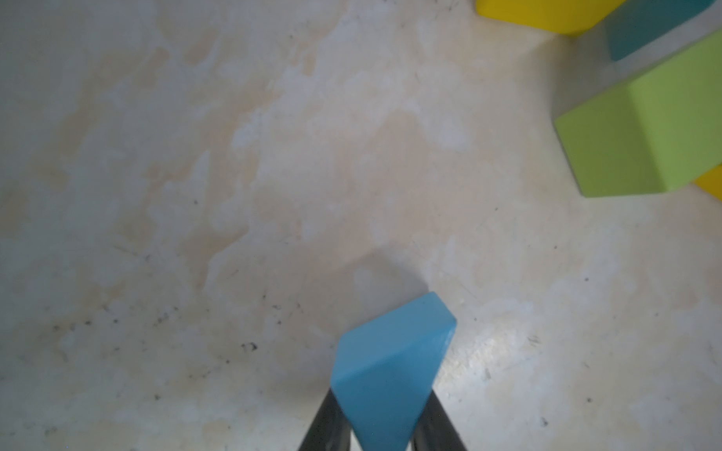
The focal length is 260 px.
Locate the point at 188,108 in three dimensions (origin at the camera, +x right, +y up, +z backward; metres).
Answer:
(-0.055, 0.035, -0.089)

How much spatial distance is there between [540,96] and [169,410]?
16.7cm

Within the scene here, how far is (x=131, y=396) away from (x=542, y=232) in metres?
0.158

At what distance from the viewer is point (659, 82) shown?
6.4 centimetres

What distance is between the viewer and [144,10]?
3.43 inches

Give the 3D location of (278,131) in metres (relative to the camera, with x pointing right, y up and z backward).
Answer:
(-0.027, 0.029, -0.090)

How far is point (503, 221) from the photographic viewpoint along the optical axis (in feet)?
0.301

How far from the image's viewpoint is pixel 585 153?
83 millimetres

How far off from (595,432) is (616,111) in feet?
0.380

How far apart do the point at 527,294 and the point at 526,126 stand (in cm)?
5.6

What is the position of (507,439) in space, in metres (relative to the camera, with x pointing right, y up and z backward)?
(0.058, -0.080, -0.099)

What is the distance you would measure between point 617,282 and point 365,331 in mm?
97

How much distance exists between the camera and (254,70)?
8.8 cm

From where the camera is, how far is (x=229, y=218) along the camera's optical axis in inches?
3.60

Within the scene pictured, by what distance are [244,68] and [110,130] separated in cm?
4.6

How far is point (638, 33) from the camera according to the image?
79 mm

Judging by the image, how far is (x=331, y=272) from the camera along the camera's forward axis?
93 millimetres

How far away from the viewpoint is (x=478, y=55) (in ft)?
0.288
